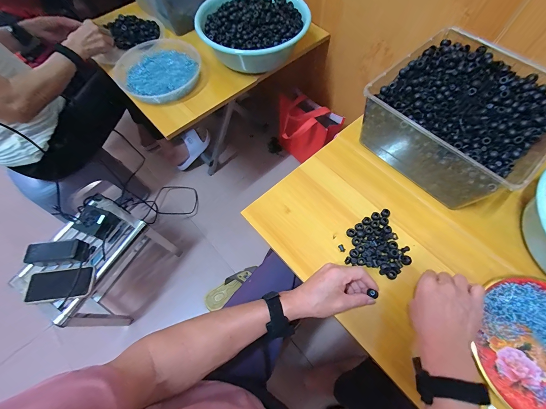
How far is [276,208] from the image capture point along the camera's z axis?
1.742 feet

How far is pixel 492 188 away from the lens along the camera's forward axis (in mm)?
422

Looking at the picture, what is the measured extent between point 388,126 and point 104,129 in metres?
0.804

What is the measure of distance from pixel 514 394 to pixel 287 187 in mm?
486

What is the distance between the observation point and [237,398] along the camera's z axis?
0.369 meters

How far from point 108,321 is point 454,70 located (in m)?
1.105

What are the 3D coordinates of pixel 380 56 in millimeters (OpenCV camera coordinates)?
(291, -402, 680)

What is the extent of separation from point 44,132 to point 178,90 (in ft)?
1.237

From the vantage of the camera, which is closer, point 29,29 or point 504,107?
point 504,107

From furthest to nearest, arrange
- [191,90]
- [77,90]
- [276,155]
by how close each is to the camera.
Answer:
1. [276,155]
2. [77,90]
3. [191,90]

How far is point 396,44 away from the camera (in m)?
0.635

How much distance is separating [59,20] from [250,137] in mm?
693

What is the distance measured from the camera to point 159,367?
0.329 meters

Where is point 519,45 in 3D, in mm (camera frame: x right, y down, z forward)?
(467, -300, 475)

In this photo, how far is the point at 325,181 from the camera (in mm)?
540

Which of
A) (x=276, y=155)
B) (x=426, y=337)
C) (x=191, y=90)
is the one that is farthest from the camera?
(x=276, y=155)

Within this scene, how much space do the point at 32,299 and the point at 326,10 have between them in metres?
1.107

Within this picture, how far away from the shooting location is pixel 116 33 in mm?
731

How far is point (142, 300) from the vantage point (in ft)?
3.034

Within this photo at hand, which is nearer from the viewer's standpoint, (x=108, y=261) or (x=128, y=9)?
(x=108, y=261)

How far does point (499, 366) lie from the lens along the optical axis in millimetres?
391

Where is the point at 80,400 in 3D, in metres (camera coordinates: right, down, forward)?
(-0.188, 0.192, 0.246)
